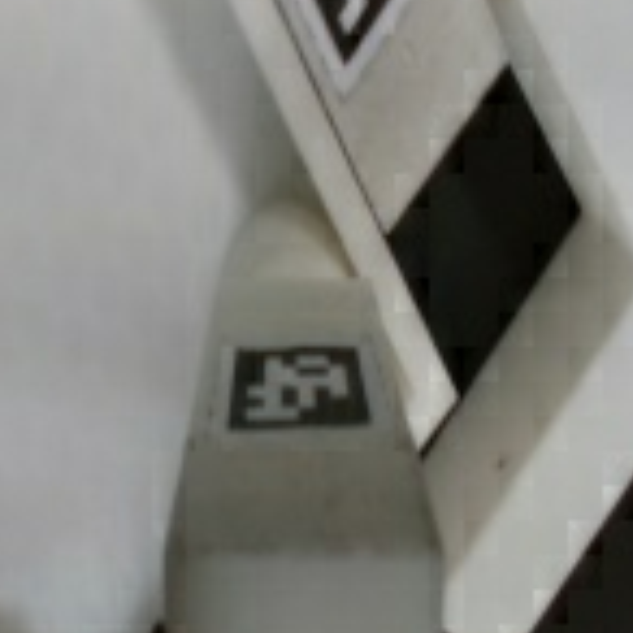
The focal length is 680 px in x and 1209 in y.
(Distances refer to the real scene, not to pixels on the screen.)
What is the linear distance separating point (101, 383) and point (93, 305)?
0.01 m

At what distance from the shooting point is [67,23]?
153mm

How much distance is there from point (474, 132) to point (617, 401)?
0.156 ft

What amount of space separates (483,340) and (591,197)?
0.109 ft

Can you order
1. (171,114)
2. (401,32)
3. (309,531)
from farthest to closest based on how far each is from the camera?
(171,114), (401,32), (309,531)

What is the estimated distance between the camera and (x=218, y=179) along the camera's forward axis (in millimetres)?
164

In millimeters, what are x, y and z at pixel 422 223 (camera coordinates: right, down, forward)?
(26, -13, 174)

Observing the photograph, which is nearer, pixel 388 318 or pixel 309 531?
pixel 309 531

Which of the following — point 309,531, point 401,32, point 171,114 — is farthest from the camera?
point 171,114

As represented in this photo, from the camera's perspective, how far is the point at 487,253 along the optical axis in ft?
0.58

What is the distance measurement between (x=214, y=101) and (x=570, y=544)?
10.0 cm

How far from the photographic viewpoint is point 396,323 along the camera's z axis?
0.15m

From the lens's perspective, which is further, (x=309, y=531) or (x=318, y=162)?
(x=318, y=162)

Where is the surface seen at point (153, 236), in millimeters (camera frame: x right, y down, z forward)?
(-40, -11, 165)

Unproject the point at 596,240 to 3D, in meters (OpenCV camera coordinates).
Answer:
(0.066, -0.010, 0.170)

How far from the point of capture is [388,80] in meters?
0.14

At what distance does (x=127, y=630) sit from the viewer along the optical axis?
7.23 inches

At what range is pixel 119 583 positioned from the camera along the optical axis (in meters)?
0.18

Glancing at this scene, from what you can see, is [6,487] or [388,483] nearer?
[388,483]

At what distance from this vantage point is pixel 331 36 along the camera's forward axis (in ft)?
0.45

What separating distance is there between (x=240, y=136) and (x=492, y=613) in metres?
0.09

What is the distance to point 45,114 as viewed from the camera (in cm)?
15.6
